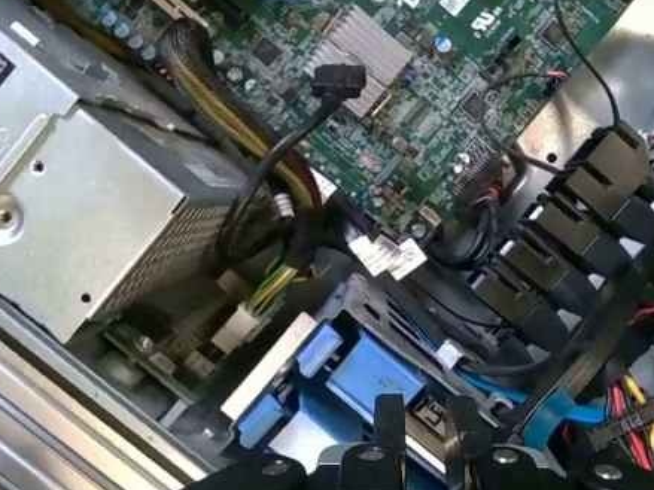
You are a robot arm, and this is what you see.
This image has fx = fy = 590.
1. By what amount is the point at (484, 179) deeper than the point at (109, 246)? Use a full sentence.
The distance from the camera to the point at (484, 179) exceeds that to the point at (109, 246) by 13.1 cm.
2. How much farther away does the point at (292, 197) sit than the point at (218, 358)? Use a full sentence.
The difference in camera distance, the point at (292, 197) minus the point at (218, 358), is 3.7 cm.
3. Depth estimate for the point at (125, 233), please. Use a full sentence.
The z-distance from the camera to the point at (125, 233) is 18.9 cm.
